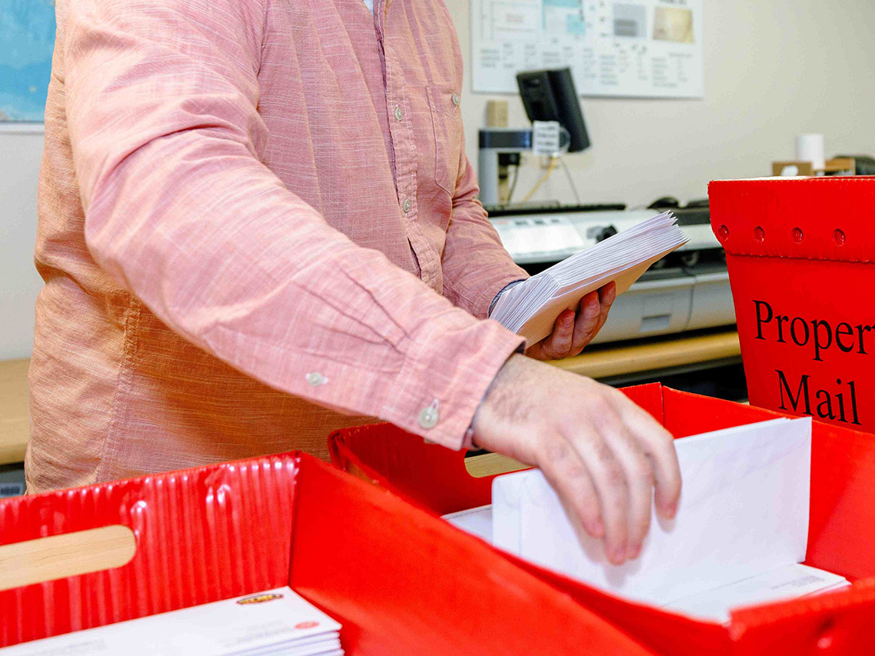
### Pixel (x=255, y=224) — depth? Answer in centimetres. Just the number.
96.4

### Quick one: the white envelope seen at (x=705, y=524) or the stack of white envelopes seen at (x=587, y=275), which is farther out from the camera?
stack of white envelopes

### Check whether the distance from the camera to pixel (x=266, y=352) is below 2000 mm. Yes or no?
Yes.

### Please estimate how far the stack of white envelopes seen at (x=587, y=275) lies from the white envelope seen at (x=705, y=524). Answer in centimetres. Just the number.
31.1

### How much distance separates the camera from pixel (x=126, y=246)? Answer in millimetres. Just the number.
1005

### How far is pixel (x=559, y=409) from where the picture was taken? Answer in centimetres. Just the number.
87.4

